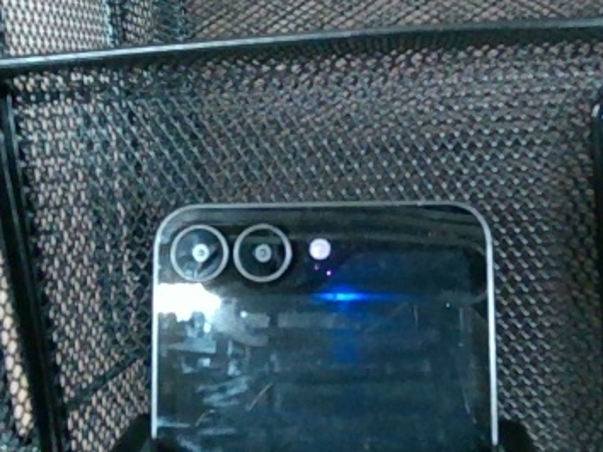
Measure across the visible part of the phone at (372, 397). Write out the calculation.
Actual size ≈ 6.8 cm
Endpoints: (153, 402), (494, 395)
Apparent size = √((494 - 153)² + (402 - 395)²) = 341 px
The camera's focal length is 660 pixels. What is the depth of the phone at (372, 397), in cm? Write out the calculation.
Distance from the camera = focal length × actual size / apparent size = 660 × 6.8 / 341 = 13.2 cm
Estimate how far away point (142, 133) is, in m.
0.23
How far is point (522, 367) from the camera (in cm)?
28.0
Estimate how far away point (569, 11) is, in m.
0.27
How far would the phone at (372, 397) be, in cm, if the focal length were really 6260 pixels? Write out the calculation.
Distance from the camera = focal length × actual size / apparent size = 6260 × 6.8 / 341 = 124.8 cm
